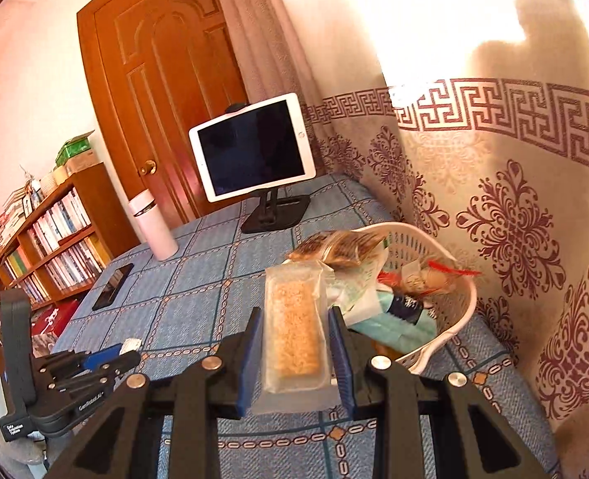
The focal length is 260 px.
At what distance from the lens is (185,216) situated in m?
1.18

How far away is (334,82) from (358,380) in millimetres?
505

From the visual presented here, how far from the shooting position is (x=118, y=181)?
3.468ft

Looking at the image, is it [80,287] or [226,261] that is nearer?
[226,261]

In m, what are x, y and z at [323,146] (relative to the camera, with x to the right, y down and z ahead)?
(0.079, -0.253, 0.664)

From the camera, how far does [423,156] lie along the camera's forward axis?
0.23m

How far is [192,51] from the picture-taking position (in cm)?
82.7

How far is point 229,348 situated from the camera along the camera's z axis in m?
0.09

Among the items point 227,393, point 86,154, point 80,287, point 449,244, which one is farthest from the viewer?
point 80,287

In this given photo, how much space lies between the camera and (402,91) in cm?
20.3

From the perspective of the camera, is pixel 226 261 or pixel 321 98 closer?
pixel 226 261

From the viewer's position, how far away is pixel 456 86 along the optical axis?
0.16 metres

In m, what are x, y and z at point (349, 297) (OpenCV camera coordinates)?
(0.037, 0.038, 0.166)

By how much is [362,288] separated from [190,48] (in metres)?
1.20

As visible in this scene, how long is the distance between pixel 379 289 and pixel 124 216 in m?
1.33

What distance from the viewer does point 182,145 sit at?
1.03 m

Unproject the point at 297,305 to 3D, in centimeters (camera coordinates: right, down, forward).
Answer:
(0.2, 3.2, 11.9)

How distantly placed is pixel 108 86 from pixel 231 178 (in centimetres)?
105.4

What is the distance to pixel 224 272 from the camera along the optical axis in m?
0.43

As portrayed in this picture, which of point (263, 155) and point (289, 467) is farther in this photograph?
point (263, 155)

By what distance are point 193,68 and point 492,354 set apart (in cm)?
125.7

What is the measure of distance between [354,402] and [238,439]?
19.0 cm

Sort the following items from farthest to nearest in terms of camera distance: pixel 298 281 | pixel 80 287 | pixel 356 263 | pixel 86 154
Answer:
pixel 80 287
pixel 86 154
pixel 356 263
pixel 298 281
